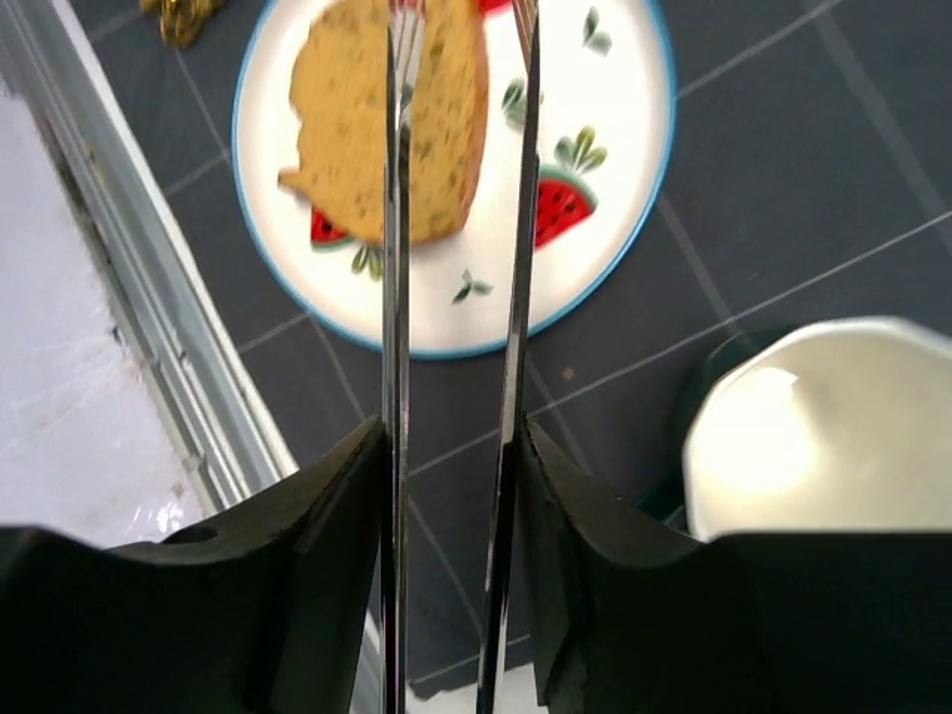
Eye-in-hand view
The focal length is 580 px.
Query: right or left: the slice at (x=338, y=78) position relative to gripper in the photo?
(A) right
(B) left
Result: B
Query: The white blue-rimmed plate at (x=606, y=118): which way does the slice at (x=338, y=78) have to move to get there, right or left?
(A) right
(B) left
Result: A
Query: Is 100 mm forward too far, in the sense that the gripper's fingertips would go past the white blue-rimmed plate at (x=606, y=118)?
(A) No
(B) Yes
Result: A
